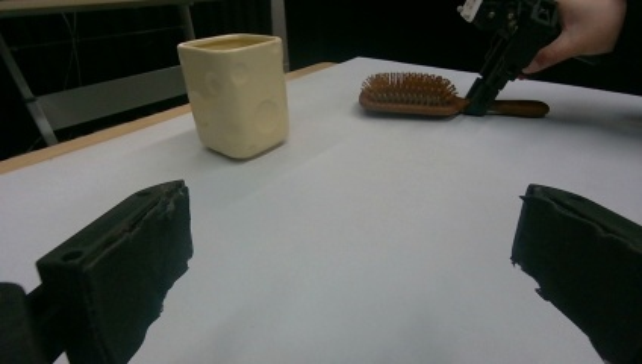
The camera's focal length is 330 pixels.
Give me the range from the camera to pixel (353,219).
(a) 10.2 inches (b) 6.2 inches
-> a
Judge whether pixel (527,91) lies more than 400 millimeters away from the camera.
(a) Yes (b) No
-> a
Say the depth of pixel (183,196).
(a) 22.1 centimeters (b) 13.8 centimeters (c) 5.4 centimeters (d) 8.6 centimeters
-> d
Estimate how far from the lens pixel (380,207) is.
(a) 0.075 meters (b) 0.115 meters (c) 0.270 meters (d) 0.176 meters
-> c
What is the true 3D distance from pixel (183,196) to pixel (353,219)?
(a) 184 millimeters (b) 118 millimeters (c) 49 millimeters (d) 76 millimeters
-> a
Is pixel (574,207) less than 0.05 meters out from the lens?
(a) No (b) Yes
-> a
